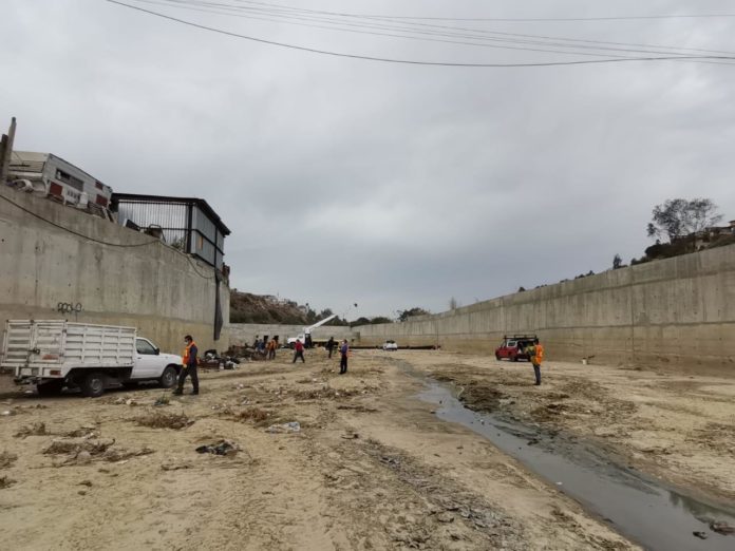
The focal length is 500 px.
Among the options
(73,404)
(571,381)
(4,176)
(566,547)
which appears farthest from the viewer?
(571,381)

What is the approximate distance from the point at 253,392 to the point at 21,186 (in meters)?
11.1

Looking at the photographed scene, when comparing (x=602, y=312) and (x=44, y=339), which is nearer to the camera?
(x=44, y=339)

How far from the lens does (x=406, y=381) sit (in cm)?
2394

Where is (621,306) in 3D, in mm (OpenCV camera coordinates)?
(16322, 2002, 32344)

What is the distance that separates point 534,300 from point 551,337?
550 cm

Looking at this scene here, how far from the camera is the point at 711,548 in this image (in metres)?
5.30

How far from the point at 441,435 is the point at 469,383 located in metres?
11.9

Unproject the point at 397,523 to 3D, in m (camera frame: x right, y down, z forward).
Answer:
(0.32, 2.62, 5.32)

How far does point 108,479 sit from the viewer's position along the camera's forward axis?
6.48 meters

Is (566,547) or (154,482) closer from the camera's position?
(566,547)

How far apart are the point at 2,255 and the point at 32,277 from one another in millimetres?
1250

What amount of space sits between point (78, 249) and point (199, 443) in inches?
539

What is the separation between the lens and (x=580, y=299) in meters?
38.1

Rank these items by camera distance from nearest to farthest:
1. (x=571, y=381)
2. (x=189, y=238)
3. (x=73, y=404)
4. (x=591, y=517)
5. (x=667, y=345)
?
(x=591, y=517) → (x=73, y=404) → (x=571, y=381) → (x=667, y=345) → (x=189, y=238)

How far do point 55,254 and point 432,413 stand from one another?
14.0 metres

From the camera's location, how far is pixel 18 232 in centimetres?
1603

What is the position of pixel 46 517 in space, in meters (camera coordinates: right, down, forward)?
(-3.25, 2.46, 5.11)

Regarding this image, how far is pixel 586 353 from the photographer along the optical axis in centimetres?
3609

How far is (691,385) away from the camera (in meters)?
20.2

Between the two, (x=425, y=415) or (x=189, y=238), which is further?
(x=189, y=238)

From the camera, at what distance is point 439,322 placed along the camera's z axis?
2933 inches

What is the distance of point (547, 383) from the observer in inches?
816
